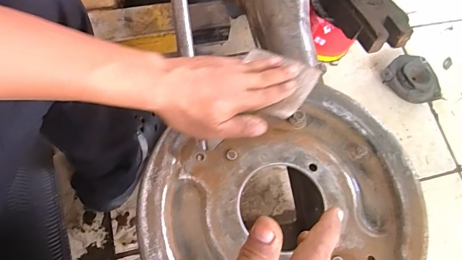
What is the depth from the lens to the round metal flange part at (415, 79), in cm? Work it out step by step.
Opposite edges: (382, 81), (438, 81)
Physical span across the line of sight: about 13.9 cm
Span in the image = 438 - 382 = 56 px
Focal length: about 340 px
Distance from the camera = focal length * physical span / span in the image = 340 * 13.9 / 56 = 84.4 cm
